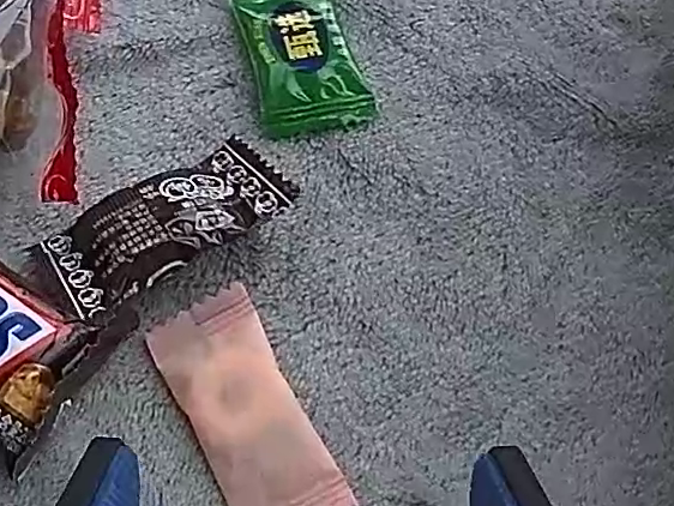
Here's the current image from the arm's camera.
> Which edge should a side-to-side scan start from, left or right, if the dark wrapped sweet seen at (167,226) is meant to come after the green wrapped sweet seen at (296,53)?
right
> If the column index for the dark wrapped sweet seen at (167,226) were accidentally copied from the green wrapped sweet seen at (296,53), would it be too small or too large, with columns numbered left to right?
too large
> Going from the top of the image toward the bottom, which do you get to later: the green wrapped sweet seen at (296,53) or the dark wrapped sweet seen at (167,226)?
the dark wrapped sweet
